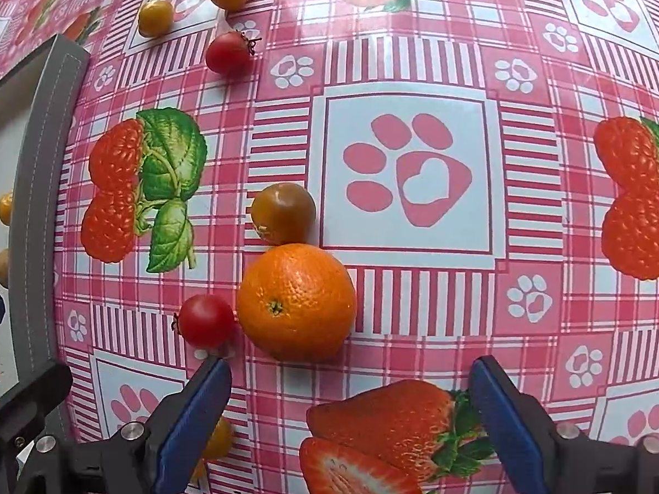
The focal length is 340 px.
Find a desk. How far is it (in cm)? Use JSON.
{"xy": [550, 75], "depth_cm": 11.3}
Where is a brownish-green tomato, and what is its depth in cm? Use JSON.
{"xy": [283, 213], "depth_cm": 10.9}
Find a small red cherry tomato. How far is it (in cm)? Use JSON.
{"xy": [205, 321], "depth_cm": 11.6}
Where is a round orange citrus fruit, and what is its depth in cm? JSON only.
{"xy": [296, 303], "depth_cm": 9.6}
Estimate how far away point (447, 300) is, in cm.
12.0
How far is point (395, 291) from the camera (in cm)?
12.2
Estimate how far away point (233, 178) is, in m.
0.132
